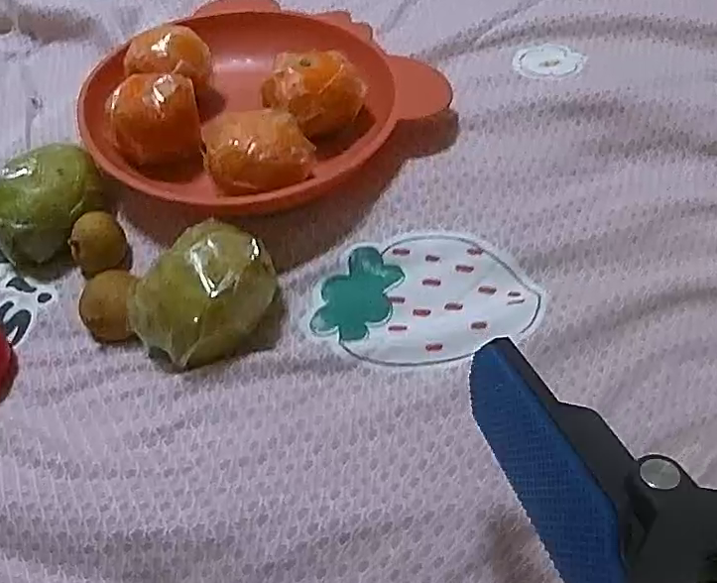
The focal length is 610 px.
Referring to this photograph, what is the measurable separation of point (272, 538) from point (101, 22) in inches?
11.35

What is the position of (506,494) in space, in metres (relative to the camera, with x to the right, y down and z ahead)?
(0.045, 0.060, 0.169)

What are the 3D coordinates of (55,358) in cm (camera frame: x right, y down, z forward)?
(-10.9, 2.8, 20.4)

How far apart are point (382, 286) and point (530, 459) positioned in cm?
12.0

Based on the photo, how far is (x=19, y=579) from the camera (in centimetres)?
14.8

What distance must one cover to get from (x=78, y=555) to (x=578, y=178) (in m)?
0.222

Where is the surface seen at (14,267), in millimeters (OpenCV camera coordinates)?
(-142, -6, 224)

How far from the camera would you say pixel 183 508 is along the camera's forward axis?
0.166m

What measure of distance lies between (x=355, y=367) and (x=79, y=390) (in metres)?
0.095

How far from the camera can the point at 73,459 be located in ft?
0.572

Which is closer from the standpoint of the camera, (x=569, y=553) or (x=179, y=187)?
(x=569, y=553)

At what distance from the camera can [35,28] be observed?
311mm

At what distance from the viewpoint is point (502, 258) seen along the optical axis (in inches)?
8.45

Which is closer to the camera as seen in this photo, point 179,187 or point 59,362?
point 59,362

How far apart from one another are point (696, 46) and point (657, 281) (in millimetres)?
155

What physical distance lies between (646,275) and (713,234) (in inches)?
1.72

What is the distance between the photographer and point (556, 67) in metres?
0.266

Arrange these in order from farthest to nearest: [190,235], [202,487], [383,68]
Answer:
[383,68] → [190,235] → [202,487]

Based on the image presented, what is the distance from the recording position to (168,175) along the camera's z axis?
0.244 m

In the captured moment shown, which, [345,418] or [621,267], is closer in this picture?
[345,418]

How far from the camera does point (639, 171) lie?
9.30 inches

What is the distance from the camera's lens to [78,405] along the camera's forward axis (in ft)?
0.623

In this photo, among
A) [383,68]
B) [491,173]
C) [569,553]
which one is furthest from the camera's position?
[383,68]
